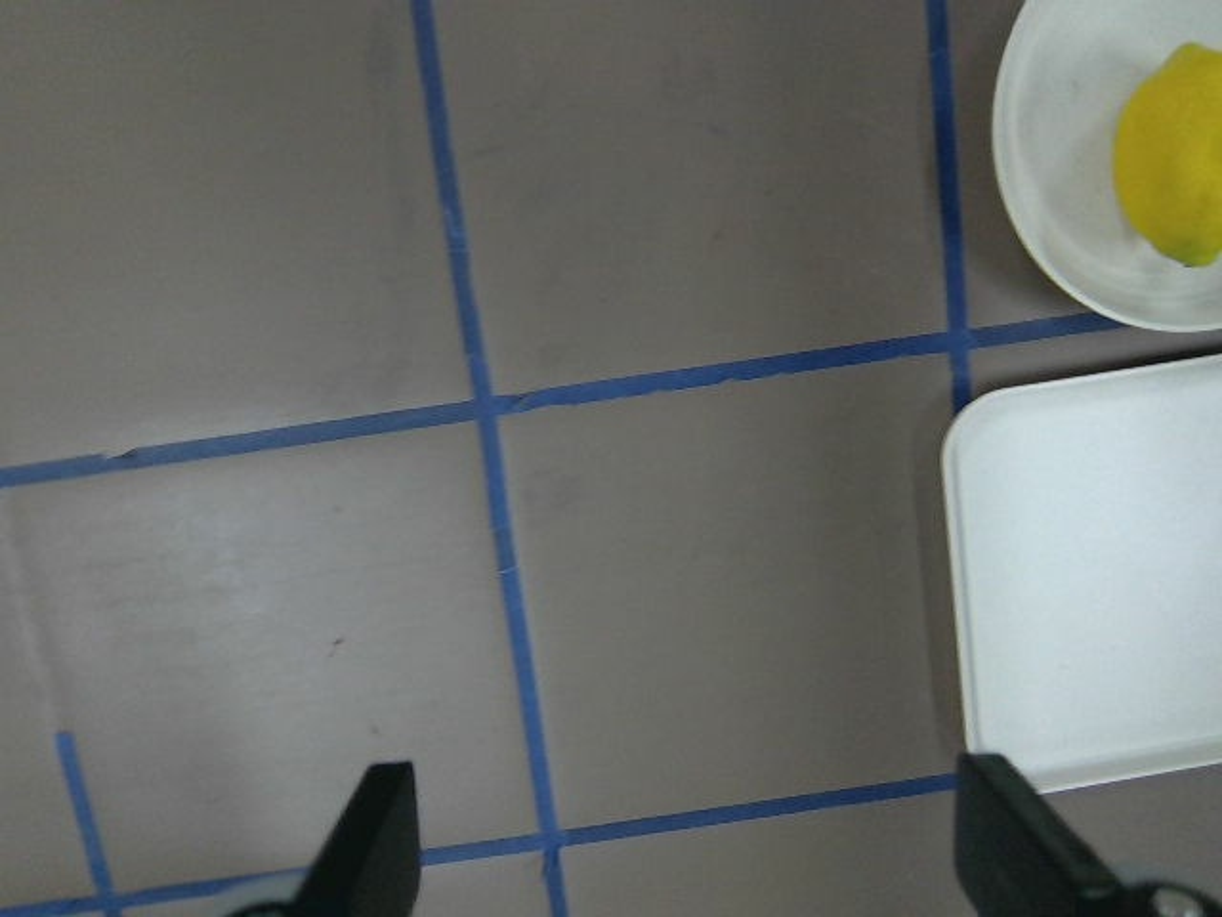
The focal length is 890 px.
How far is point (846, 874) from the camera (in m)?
0.496
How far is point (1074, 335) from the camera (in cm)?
44.3
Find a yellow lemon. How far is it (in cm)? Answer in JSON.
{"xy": [1169, 155], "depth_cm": 38.5}
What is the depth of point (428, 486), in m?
0.450
